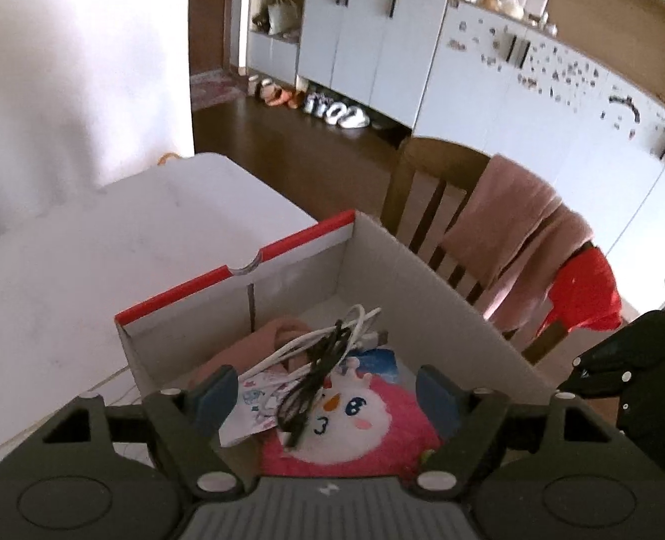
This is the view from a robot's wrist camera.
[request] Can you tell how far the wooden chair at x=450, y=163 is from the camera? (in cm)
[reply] Looks like 61.0cm.
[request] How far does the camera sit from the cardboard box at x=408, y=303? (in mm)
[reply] Depth: 292mm.
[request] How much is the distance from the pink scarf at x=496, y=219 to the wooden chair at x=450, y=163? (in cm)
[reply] I get 12.8cm.
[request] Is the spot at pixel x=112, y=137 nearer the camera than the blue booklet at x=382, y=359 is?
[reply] Nope
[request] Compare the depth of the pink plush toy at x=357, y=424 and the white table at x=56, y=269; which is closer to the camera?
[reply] The pink plush toy is closer.
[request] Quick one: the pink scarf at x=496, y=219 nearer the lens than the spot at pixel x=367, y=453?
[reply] Nope
